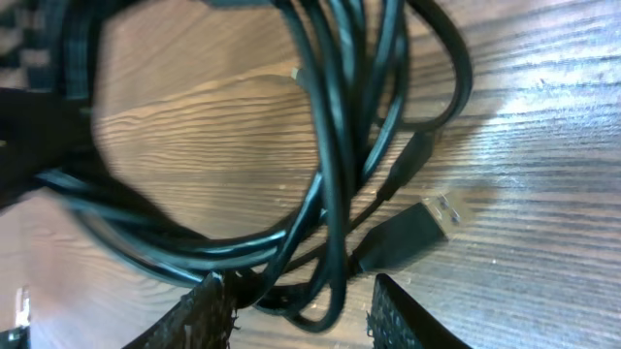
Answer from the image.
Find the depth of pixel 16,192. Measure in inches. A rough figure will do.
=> around 3 inches
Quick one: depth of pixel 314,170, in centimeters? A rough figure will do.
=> around 20 centimeters
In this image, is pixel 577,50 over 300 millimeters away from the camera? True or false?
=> false
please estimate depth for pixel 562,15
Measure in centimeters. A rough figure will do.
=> around 13 centimeters
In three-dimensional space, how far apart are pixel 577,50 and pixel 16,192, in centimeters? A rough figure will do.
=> around 20 centimeters
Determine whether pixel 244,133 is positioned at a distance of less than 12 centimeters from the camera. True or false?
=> false
